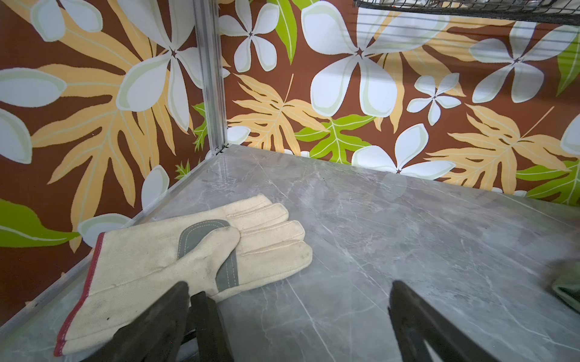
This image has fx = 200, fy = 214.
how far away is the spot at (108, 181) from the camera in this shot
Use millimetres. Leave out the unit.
300
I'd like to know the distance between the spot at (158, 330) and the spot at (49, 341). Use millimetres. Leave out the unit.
208
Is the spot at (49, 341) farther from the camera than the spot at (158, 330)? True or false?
true
